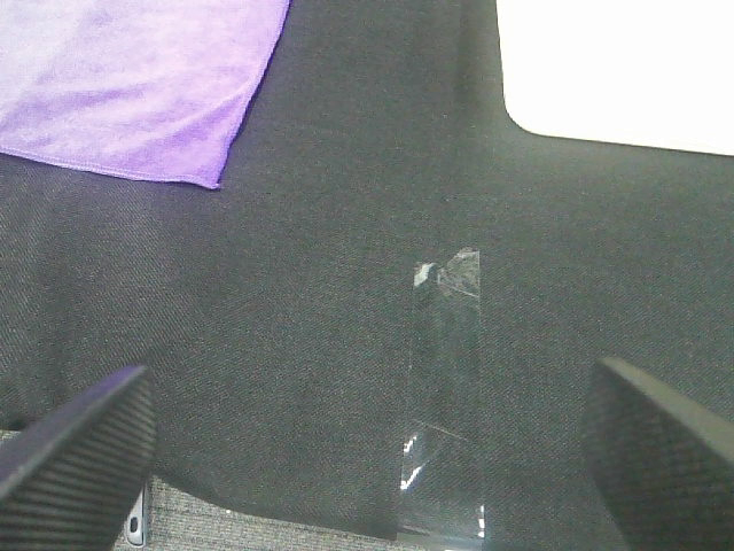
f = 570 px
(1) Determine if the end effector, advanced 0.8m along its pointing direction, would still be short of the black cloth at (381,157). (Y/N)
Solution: N
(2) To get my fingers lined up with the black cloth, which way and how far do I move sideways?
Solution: right 0.017m
